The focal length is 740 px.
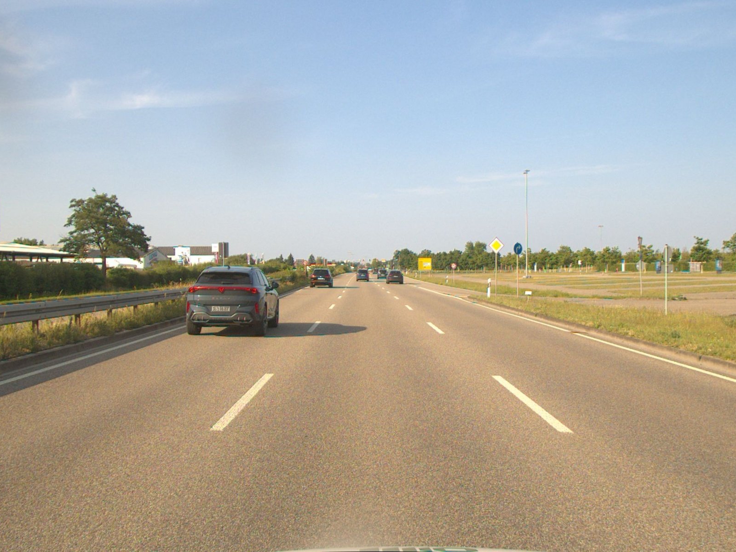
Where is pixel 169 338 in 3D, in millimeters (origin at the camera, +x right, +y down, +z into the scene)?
(-4393, 1320, 16525)

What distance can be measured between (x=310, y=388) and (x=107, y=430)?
3.10m

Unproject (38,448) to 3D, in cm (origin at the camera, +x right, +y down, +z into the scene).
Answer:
(-283, 141, 643)

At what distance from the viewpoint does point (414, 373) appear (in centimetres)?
1129

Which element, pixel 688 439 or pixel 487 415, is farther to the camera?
pixel 487 415

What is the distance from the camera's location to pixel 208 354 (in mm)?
13449

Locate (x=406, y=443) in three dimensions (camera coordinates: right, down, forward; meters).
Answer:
(0.35, 1.41, 6.60)

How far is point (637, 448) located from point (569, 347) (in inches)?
352

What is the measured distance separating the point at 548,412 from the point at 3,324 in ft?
27.7

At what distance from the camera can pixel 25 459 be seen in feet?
19.8

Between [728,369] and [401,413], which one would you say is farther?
[728,369]

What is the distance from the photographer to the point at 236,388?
31.9 ft

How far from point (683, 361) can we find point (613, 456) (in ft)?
24.9

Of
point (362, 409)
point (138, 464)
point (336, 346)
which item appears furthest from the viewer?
point (336, 346)

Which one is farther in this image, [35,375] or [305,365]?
[305,365]

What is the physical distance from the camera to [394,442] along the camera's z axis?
21.7 feet

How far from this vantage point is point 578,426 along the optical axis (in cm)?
751

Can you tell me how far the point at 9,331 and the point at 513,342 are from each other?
399 inches

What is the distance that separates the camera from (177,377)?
34.7 feet

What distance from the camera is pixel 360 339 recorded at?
1661 cm

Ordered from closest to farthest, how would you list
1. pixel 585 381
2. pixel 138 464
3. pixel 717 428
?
1. pixel 138 464
2. pixel 717 428
3. pixel 585 381

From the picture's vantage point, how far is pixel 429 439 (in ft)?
22.0

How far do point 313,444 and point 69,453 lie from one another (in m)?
2.02
